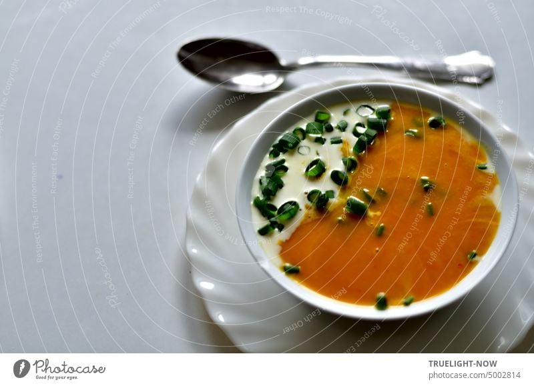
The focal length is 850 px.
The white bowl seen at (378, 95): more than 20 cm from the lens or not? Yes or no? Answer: yes
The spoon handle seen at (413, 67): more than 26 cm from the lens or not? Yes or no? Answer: yes
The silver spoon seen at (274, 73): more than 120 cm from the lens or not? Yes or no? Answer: no
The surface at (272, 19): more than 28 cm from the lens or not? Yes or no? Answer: yes
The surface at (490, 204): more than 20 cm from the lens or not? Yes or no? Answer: yes
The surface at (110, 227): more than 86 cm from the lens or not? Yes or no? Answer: no
